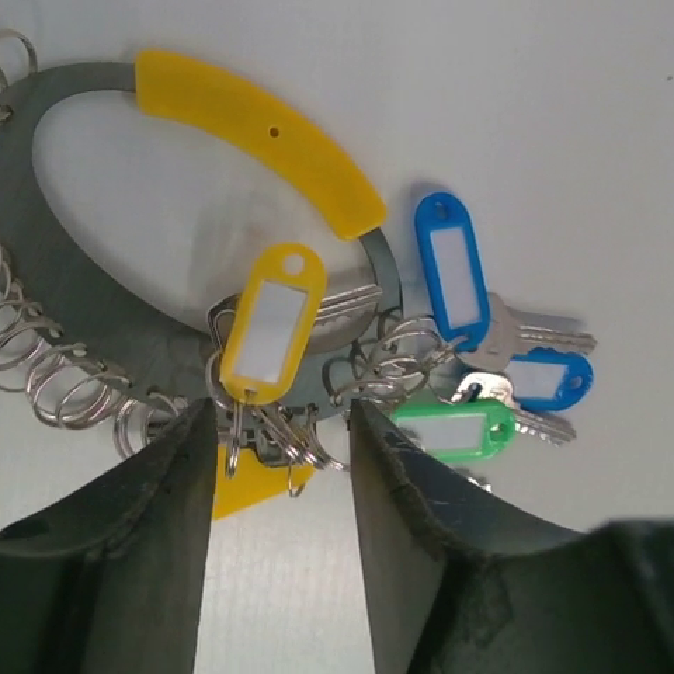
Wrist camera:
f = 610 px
the small blue key at <452, 266> left/right from fingers:
Right by 53 millimeters
gripper tip distance to the yellow tag at <282, 294>:
38 millimeters
the green-tagged key at <465, 431> offset from gripper (L/R):
Right by 62 millimeters
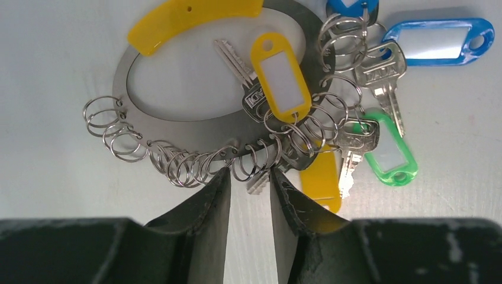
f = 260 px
the yellow tag at <274, 61> left/right from fingers:
Right by 13 millimeters
gripper tip distance to the green-tagged key:
82 millimeters
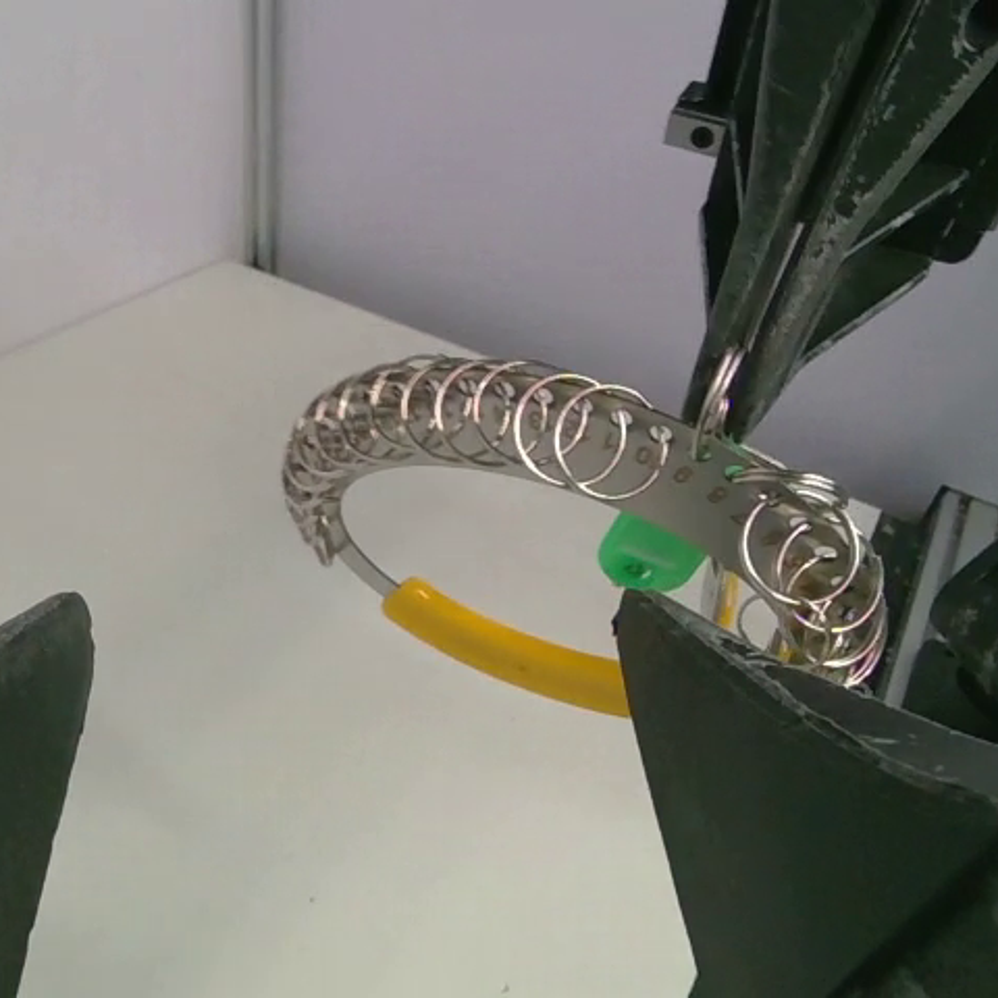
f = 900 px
the green key tag left/right from fingers:
Right by 60 millimeters
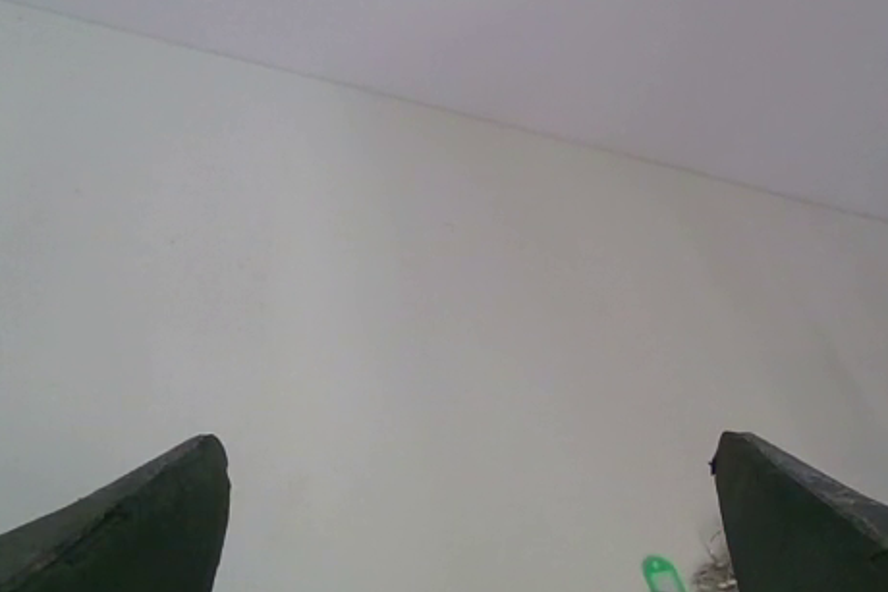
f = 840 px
the green key tag left/right from fingers:
Right by 112 millimeters
